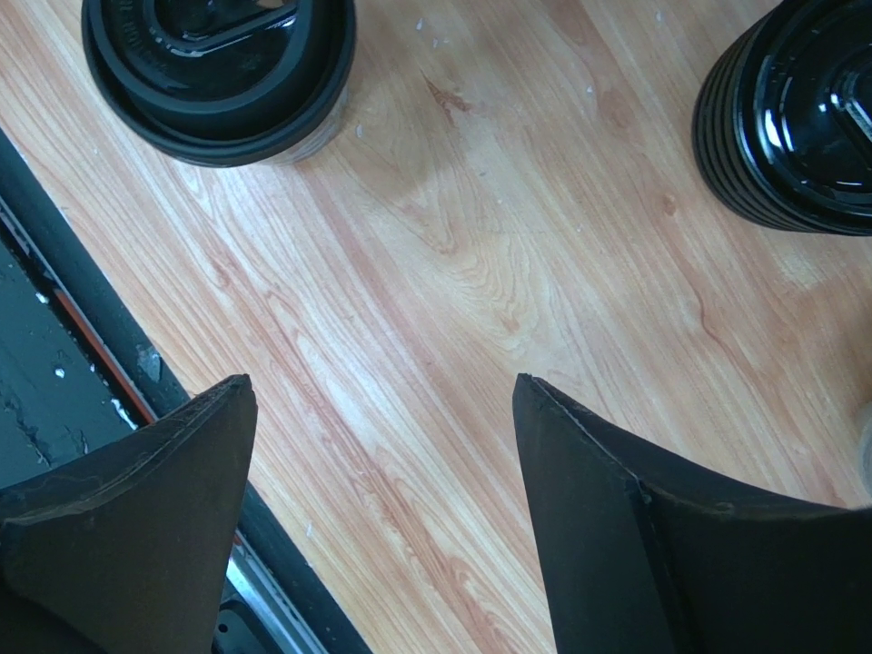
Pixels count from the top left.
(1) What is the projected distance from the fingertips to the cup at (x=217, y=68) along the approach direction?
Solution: 3.5 inches
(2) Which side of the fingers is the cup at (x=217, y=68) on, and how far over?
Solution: Left by 2.0 inches
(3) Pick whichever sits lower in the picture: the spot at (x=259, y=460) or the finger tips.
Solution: The spot at (x=259, y=460)
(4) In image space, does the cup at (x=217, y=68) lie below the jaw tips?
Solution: No
